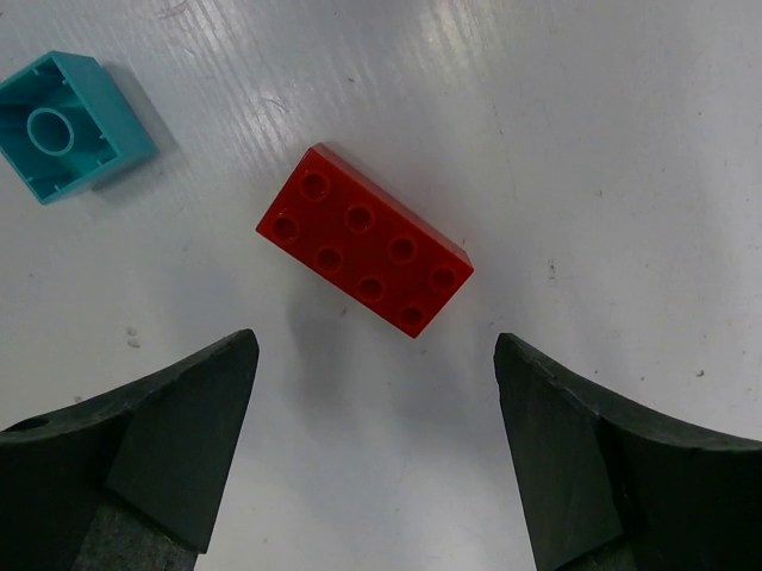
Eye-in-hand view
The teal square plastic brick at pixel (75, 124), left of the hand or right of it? From what I can see, left.
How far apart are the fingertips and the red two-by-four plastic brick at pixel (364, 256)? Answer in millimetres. Roughly 27 mm.
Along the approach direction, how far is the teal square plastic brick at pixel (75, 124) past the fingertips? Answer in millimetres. 36 mm from the fingertips.
